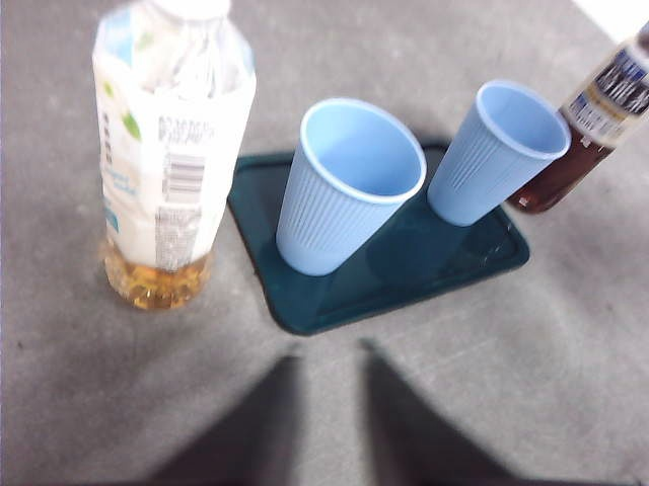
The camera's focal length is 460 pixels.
Prompt: Who's closer to the camera, the spot at pixel 230,74 or the spot at pixel 413,106? Reply in plain English.
Response: The spot at pixel 230,74 is closest.

Prompt: how far the spot at pixel 355,366 from the spot at pixel 413,106
[inches] A rough figure will do. Reply in plain English.
Response: approx 13 inches

Prompt: How far from the camera would you say the spot at pixel 408,28 is? [inches] A rough figure will do. Reply in plain English.
Response: It's about 24 inches away.

Prompt: Who is nearer to the camera, the spot at pixel 546,363 or the spot at pixel 181,217? Reply in plain English.
Response: That's the spot at pixel 181,217.

Prompt: For the spot at pixel 527,235 and the spot at pixel 355,366, which is farther from the camera? Reply in plain English.
Response: My answer is the spot at pixel 527,235.

